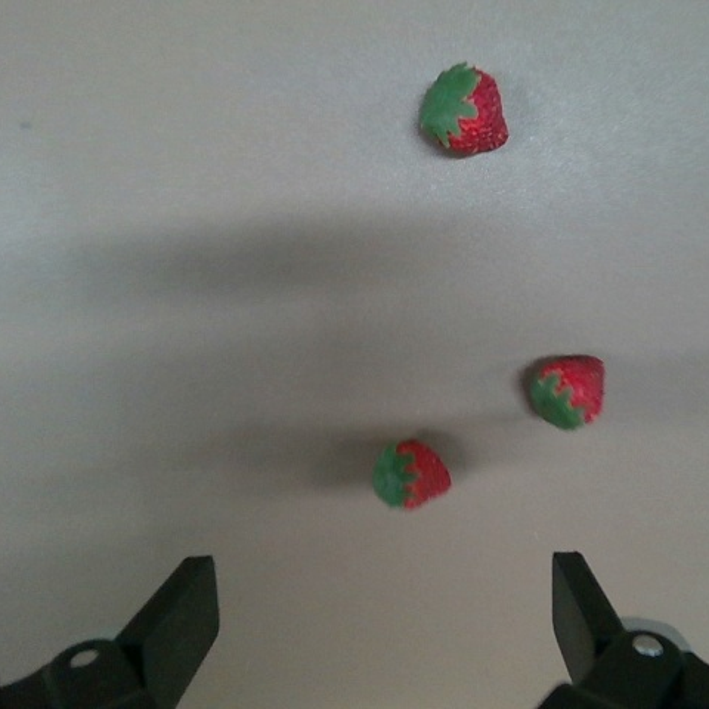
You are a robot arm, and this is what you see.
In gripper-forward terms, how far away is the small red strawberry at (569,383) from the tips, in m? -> 0.084 metres
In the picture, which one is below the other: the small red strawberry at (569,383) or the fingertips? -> the fingertips
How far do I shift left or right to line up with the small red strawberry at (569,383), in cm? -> 7.4 centimetres to the right
